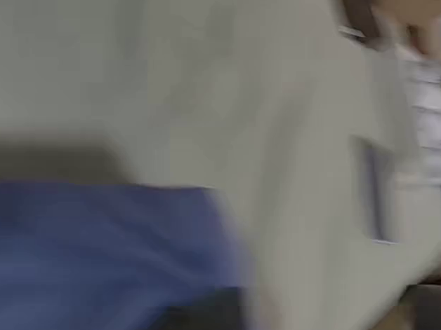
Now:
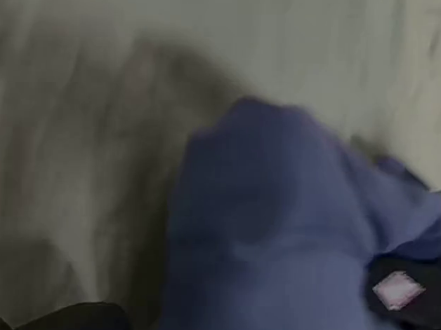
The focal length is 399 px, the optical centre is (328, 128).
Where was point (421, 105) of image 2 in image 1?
[189, 99]
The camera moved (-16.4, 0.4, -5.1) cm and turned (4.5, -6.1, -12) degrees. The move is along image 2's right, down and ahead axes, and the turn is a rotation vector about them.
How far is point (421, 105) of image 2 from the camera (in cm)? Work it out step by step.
Same point in image 1: (189, 99)
Lens distortion: too large to triangulate
Depth by eye: about 37.6 cm
